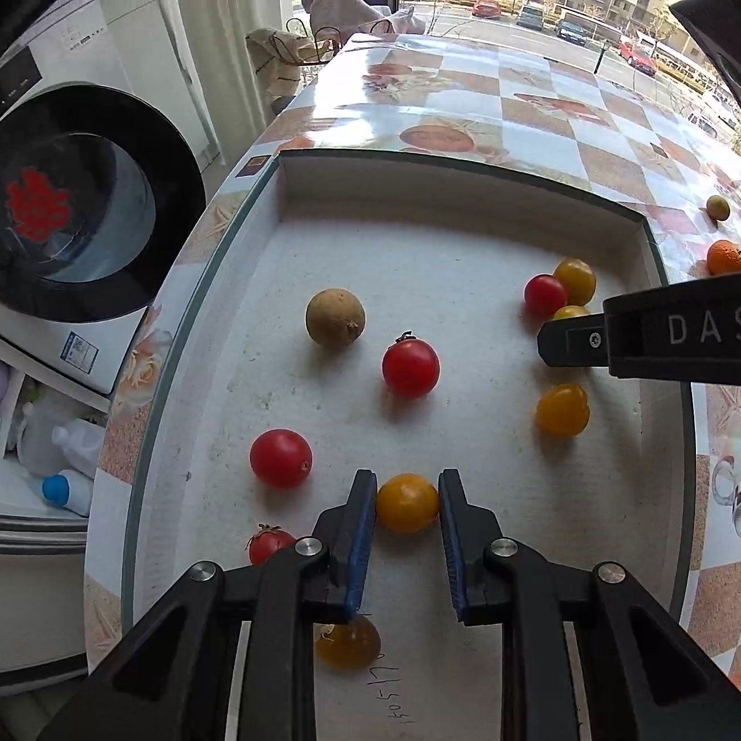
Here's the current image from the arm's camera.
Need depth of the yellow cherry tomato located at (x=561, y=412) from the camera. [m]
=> It's about 0.125 metres away.
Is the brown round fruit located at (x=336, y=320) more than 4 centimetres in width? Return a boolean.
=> false
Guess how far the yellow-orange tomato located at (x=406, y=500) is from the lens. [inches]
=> Depth: 4.3 inches.
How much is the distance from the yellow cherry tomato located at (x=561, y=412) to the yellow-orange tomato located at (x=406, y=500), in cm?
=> Just about 6.7 centimetres.
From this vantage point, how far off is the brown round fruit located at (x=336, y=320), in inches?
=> Looks like 5.0 inches.
